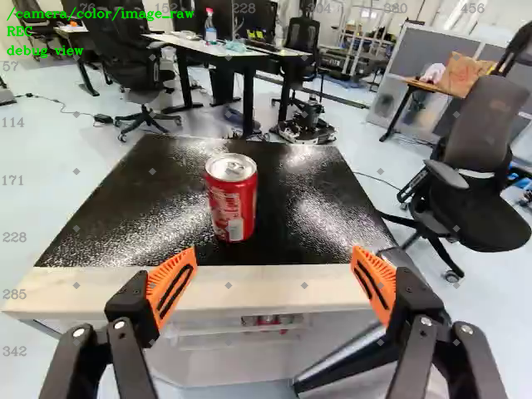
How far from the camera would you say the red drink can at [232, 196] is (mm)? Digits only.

211

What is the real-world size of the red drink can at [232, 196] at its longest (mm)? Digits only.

112

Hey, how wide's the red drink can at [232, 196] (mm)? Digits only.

56

